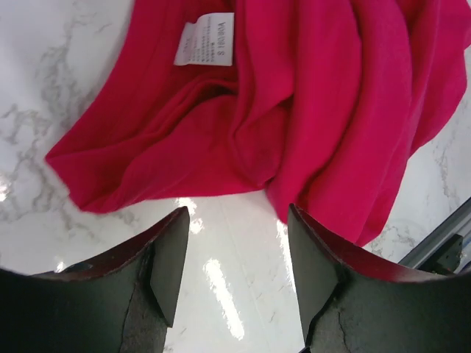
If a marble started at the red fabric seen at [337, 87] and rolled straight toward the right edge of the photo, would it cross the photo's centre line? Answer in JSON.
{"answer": "no"}
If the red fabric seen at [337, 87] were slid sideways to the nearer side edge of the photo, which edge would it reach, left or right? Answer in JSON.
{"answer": "right"}
